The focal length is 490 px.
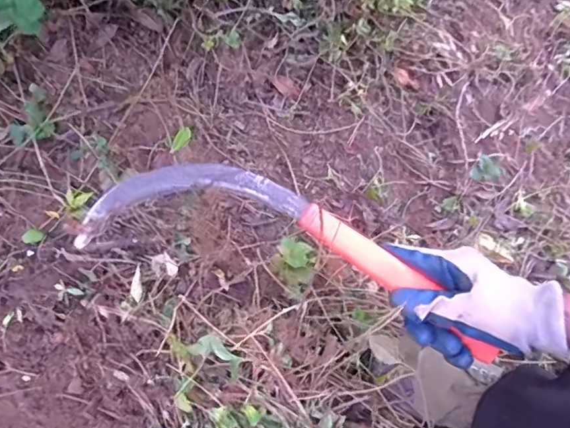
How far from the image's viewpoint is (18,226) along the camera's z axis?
0.48m

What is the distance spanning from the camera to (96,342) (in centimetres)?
45.9

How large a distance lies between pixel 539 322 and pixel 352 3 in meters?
0.40

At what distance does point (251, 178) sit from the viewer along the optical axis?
0.42 metres

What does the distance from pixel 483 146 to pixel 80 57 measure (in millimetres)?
483

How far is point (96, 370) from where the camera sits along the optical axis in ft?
1.48

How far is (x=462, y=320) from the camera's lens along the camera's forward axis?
14.46 inches

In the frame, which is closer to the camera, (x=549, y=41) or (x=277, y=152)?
(x=277, y=152)

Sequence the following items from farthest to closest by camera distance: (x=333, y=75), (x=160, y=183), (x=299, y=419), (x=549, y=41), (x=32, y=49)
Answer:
(x=549, y=41), (x=333, y=75), (x=32, y=49), (x=160, y=183), (x=299, y=419)

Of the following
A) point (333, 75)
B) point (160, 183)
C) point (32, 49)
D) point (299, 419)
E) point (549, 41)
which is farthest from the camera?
point (549, 41)

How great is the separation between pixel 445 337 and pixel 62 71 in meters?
0.46

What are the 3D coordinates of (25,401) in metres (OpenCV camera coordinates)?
(-0.239, 0.173, 0.446)

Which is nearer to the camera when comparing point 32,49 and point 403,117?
point 32,49

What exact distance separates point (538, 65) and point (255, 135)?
42.0cm

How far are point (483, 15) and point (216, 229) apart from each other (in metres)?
0.46

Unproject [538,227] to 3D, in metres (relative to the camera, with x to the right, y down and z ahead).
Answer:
(0.320, 0.018, 0.618)

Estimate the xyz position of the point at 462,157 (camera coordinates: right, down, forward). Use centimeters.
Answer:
(21.9, -6.9, 61.0)

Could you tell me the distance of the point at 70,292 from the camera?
18.10 inches

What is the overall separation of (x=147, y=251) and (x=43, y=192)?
0.12 m

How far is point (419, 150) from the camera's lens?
2.002ft

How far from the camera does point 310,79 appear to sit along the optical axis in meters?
0.60

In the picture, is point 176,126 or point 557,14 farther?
point 557,14

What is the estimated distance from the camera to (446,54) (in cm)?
62.2
